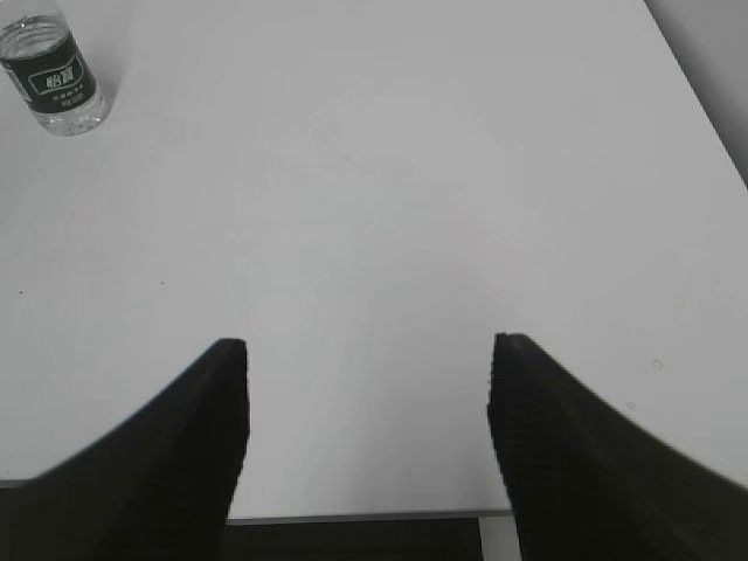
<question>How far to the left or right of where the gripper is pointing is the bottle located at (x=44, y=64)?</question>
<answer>0.233 metres to the left</answer>
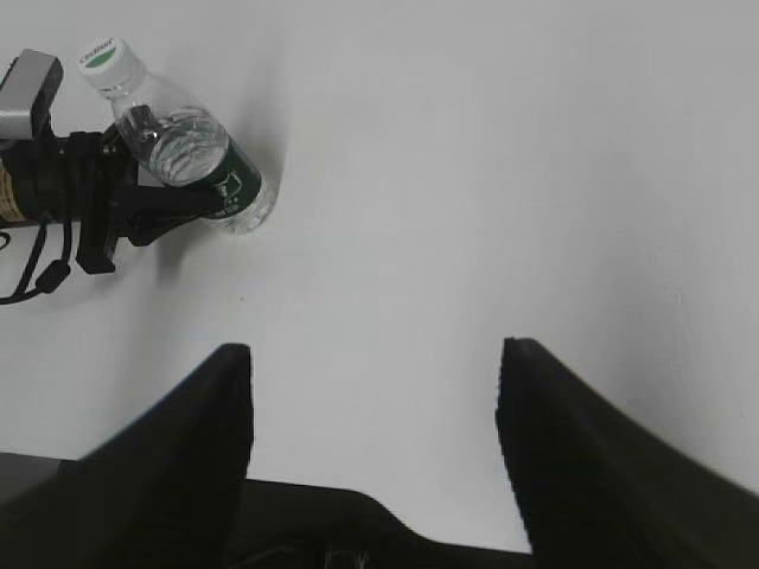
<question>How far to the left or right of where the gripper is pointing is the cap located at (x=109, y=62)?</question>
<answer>0.145 metres to the left</answer>
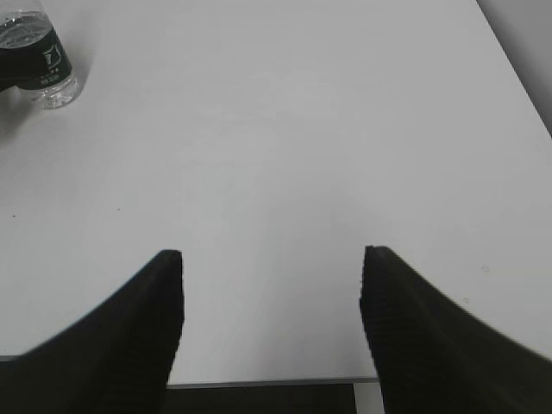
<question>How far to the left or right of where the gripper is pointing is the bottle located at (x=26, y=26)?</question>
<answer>0.232 metres to the left</answer>
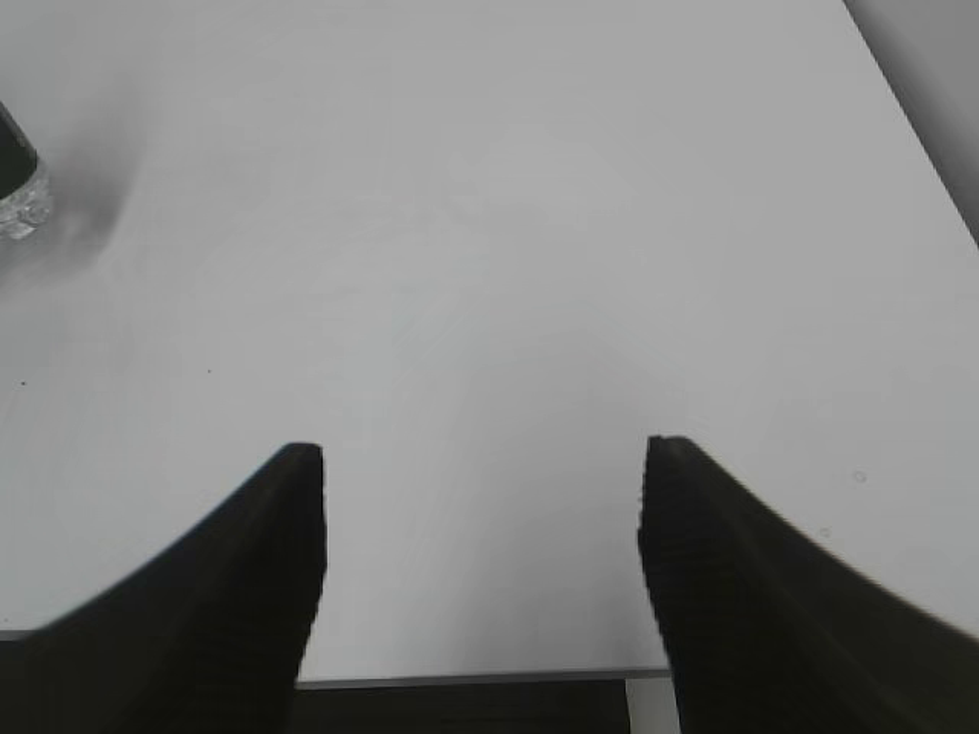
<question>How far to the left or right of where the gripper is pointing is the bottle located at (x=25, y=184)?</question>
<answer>0.235 metres to the left</answer>
